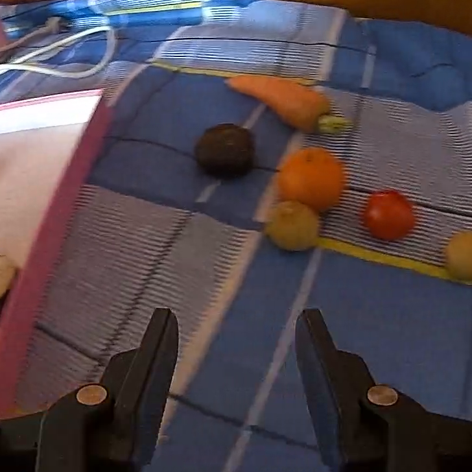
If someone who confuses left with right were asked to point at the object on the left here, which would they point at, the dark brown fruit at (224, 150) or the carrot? The carrot
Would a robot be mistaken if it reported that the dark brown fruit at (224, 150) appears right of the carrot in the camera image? Yes
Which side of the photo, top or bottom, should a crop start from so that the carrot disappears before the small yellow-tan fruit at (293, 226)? Top
